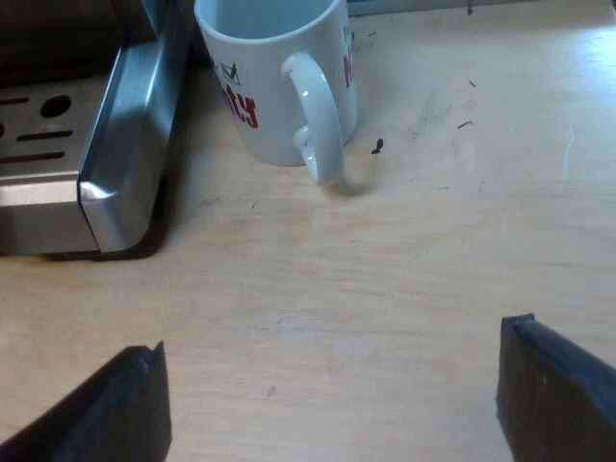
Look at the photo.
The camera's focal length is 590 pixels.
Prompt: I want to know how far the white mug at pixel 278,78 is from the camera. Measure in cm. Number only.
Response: 31.0

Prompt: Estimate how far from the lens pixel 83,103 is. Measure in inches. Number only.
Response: 13.6

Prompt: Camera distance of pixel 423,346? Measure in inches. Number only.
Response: 11.5

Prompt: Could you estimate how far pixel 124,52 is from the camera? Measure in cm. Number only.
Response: 37.0

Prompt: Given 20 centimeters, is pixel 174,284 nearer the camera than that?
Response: no

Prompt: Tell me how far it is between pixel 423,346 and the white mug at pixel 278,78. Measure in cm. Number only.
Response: 15.7

